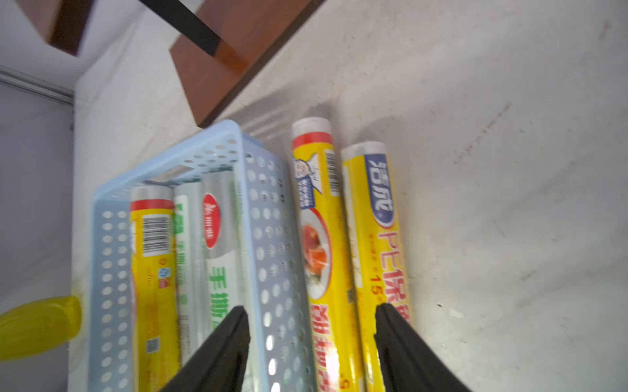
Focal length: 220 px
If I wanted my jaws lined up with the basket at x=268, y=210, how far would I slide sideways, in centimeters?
Maybe 3.9 cm to the left.
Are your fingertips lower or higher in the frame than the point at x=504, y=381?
The fingertips are higher in the frame.
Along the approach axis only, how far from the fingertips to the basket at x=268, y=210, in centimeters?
I'd say 11.1 cm.
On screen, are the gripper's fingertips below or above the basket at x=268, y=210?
The gripper's fingertips appear below the basket at x=268, y=210 in the image.
